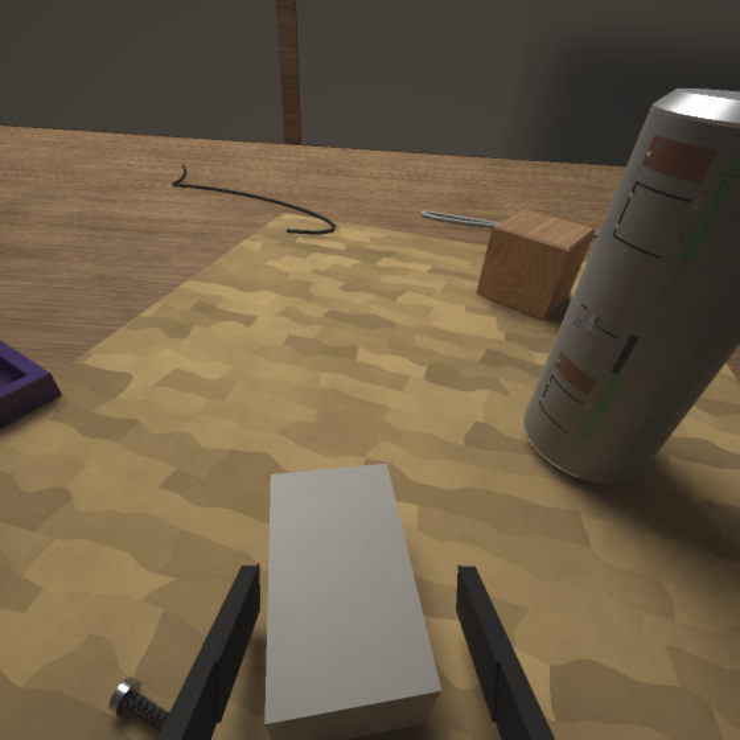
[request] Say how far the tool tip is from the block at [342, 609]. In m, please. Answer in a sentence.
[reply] Right now, the block at [342, 609] is 0.021 m from the gripper tips.
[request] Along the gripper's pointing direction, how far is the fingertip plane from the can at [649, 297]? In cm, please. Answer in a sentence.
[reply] The fingertips would draw level with the can at [649, 297] after a forward move of 1.0 cm.
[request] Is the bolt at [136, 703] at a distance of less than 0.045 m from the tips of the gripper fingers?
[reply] no
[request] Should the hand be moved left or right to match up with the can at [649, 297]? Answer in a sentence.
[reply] Relative to the end effector, the can at [649, 297] falls on the right.
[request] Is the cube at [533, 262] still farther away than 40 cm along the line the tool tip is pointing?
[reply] no
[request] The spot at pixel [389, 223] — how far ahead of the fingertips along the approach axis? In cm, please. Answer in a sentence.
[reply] Along the tool axis, the spot at pixel [389, 223] sits beyond the tool tip by 29.8 cm.
